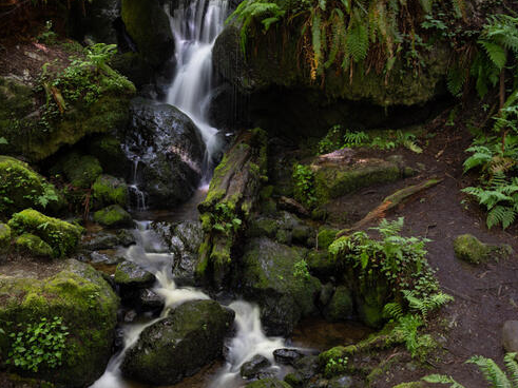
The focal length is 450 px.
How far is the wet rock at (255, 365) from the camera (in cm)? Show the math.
Edges: (240, 376), (267, 358)
True span ~ 35.8 cm
Apparent span = sqrt((267 - 240)**2 + (376 - 358)**2) = 32 px
Distance from the camera = focal length * true span / apparent span = 450 * 35.8 / 32 = 503.4 cm
